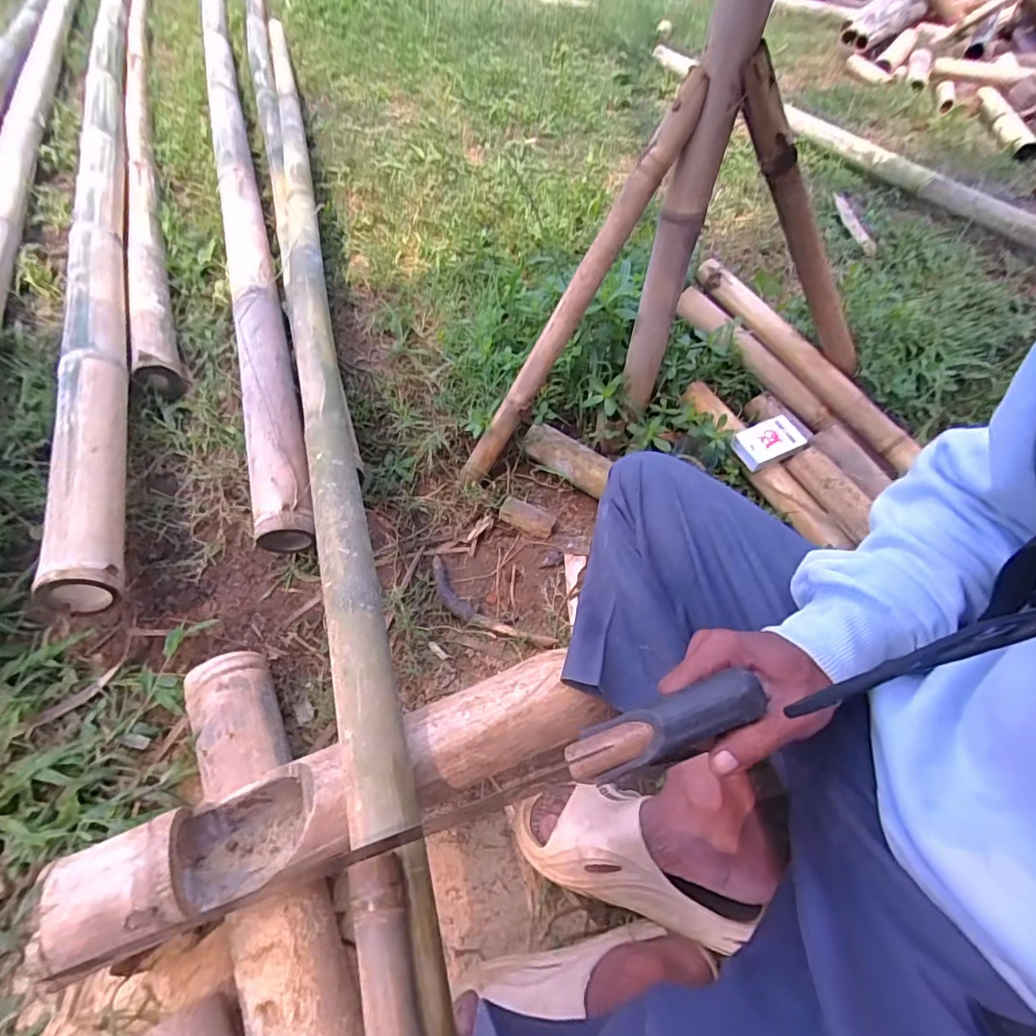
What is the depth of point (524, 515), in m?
0.803
